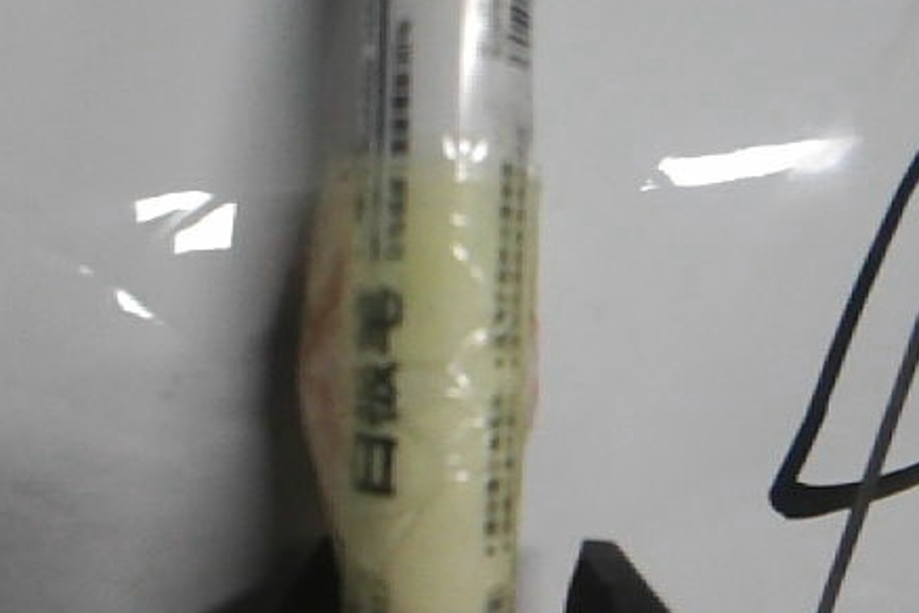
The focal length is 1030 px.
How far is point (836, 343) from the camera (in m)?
0.131
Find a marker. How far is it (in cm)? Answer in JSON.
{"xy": [420, 267], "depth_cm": 7.8}
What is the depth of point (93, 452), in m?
0.092
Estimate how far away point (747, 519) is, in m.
0.133
